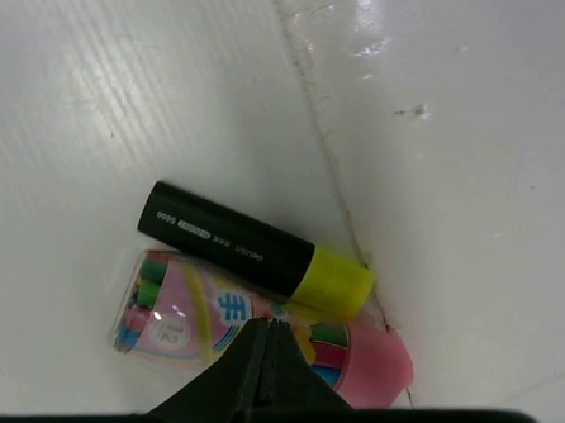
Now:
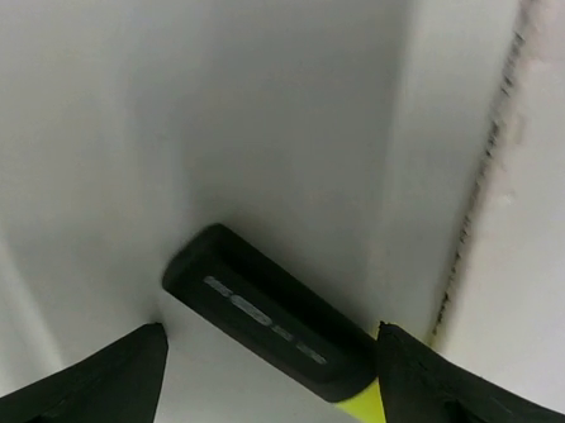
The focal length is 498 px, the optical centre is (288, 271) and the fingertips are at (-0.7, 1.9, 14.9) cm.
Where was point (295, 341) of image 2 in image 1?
[233, 246]
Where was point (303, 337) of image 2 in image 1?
[240, 242]
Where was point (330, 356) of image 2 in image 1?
[264, 252]
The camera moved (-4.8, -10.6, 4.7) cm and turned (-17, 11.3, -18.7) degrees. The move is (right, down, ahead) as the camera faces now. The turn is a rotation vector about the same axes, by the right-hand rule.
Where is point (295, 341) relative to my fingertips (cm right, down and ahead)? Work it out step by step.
In image 1: (233, 246)
Lens distortion: small
With the camera's turn undone = (233, 246) rotated by (17, -11.3, 18.7) degrees = (162, 53)
Shift in y = 53 - 341 = -288 px
Pixels from centre = 53 - 271 = -218 px
Depth = (focal length × move down - pixels from centre × move ahead) / shift = (498 × (-10.6) - (-218) × 4.7) / (-288) = (-5278.8 - (-1024.6)) / (-288) = -4254.2 / (-288) = 14.8 cm
Right of the camera = (x - centre x) × depth / focal length = (295 - 288) × 14.8 / 498 = 0.2 cm
Down from the camera = (y - centre y) × depth / focal length = (341 - 271) × 14.8 / 498 = 2.1 cm
Offset = (right, down, depth) - fingertips = (0.2, 2.1, 14.8) - (-0.7, 1.9, 14.9) = (0.9, 0.2, -0.1) cm
Would closing now pinch that exact spot? yes
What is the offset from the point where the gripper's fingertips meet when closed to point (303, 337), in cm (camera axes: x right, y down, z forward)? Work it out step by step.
In image 1: (240, 242)
Lens distortion: small
With the camera's turn undone = (240, 242) rotated by (17, -11.3, 18.7) degrees = (171, 51)
Shift in y = 51 - 337 = -286 px
Pixels from centre = 51 - 271 = -220 px
Depth = (focal length × move down - pixels from centre × move ahead) / shift = (498 × (-10.6) - (-220) × 4.7) / (-286) = (-5278.8 - (-1034)) / (-286) = -4244.8 / (-286) = 14.8 cm
Right of the camera = (x - centre x) × depth / focal length = (303 - 288) × 14.8 / 498 = 0.4 cm
Down from the camera = (y - centre y) × depth / focal length = (337 - 271) × 14.8 / 498 = 2.0 cm
Offset = (right, down, depth) - fingertips = (0.4, 2.0, 14.8) - (-0.7, 1.9, 14.9) = (1.1, 0.1, -0.1) cm
Would closing now pinch that exact spot? yes
